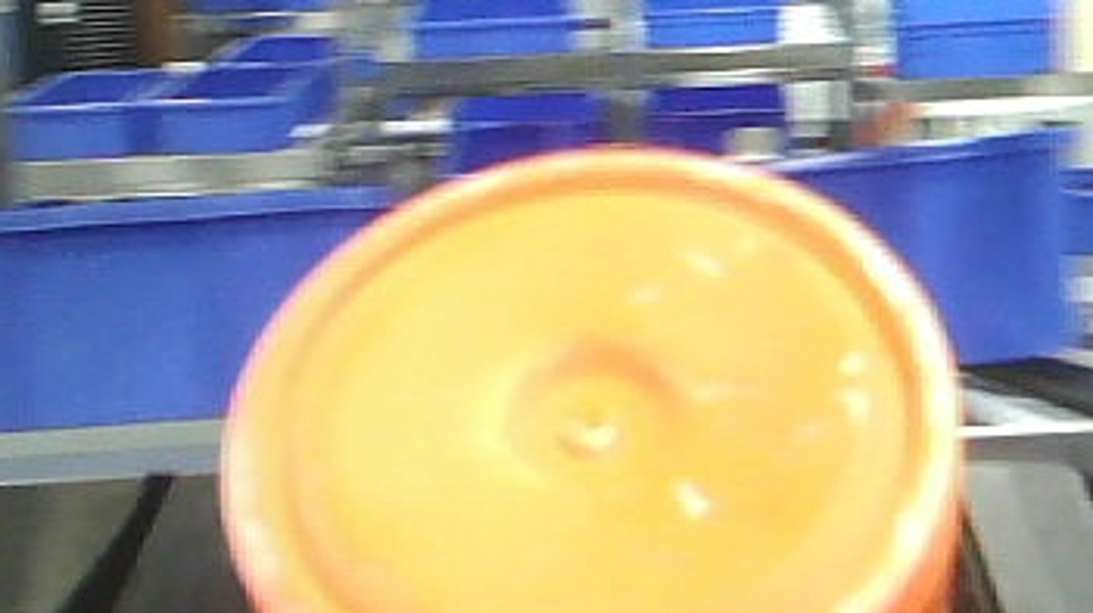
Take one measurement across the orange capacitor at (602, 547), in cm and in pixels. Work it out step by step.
Real size ≈ 4.3 cm
Opposite edges: (228, 547), (957, 547)
Apparent size = 957 - 228 = 729 px
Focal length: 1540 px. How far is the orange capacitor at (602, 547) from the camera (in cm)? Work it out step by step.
Depth = focal length * real size / apparent size = 1540 * 4.3 / 729 = 9.1 cm
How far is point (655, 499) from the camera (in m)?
0.09
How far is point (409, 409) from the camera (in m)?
0.10
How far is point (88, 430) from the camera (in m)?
0.99
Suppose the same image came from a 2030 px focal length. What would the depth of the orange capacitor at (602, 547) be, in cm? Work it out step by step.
Depth = focal length * real size / apparent size = 2030 * 4.3 / 729 = 12.0 cm
